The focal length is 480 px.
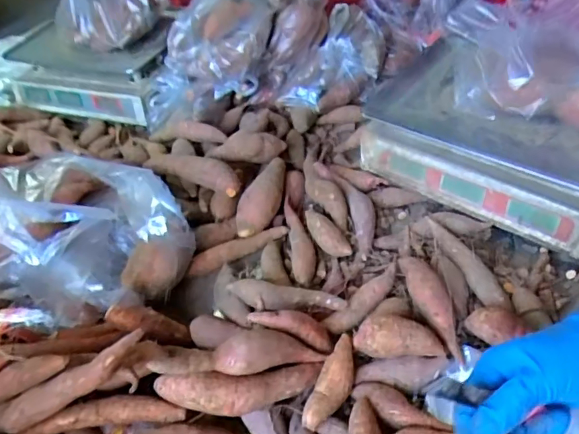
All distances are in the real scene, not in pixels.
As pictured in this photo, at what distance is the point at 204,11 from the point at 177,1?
50.2 cm

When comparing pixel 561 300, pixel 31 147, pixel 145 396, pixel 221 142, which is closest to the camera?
pixel 145 396

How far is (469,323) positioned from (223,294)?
0.891 feet

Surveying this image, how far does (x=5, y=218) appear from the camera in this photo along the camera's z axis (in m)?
0.53

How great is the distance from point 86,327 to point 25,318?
136 mm

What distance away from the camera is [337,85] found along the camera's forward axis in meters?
0.79

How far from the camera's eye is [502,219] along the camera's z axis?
1.843ft

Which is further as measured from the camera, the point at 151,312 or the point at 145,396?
the point at 151,312

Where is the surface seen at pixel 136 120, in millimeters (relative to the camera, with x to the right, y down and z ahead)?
(-270, -172, 881)

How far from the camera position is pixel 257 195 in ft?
2.06

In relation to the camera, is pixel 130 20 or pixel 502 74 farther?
pixel 130 20

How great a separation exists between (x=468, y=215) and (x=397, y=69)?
13.08 inches

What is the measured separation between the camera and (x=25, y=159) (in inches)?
32.36

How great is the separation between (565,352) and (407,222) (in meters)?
0.35

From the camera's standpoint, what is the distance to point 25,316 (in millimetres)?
403

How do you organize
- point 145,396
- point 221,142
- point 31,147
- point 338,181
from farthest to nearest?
point 31,147, point 221,142, point 338,181, point 145,396

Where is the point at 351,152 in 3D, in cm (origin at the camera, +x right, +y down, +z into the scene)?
(9.7, -10.0, 74.4)

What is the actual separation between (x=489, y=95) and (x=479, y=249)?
182mm

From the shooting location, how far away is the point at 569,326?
0.32m

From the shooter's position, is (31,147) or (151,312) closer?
(151,312)

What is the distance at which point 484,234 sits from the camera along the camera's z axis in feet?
1.87

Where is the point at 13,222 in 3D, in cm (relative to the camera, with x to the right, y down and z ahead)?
(-29.1, 0.6, 53.3)

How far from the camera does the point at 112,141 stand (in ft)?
2.81
